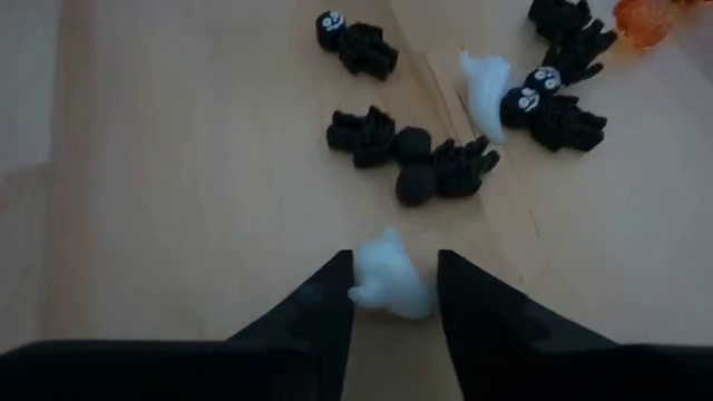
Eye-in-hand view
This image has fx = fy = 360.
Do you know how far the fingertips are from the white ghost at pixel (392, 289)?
1.8cm
